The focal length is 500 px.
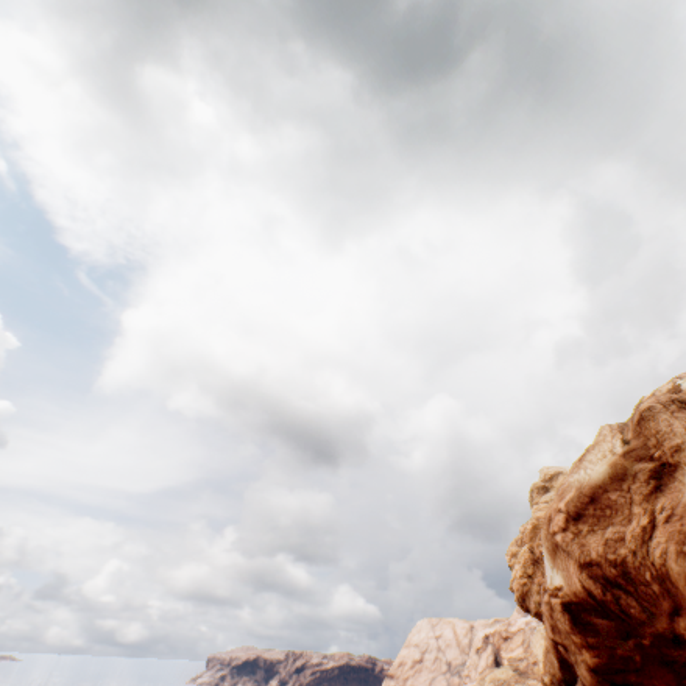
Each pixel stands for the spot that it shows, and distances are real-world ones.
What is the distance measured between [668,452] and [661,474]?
2.77 ft

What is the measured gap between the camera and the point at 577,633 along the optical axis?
16886 millimetres

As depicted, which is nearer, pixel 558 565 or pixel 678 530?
pixel 678 530

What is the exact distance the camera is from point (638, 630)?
15166 millimetres

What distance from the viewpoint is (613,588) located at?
15.7 m

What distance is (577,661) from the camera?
56.5 feet

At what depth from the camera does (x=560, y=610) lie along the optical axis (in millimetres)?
17608

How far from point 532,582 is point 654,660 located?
4518cm

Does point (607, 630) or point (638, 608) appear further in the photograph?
point (607, 630)

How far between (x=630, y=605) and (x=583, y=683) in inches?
181

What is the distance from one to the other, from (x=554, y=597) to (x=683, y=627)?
15.5ft

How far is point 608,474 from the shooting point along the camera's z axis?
17.1 m

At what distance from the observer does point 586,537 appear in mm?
17000

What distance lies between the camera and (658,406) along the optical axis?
53.0ft

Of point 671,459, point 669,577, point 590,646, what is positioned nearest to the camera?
point 669,577

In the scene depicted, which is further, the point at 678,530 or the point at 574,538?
the point at 574,538

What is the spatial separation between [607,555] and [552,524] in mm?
2393

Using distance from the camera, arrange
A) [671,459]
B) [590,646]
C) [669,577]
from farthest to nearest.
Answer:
[590,646] → [671,459] → [669,577]

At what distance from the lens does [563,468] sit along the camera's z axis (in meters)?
73.5

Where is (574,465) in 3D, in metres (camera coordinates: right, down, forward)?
(10.31, 5.49, 20.88)

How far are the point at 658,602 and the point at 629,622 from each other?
4.82 ft

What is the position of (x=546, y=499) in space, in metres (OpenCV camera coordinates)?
(28.77, 22.24, 66.36)

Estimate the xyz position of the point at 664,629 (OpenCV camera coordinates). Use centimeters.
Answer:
(1026, 914, 1443)
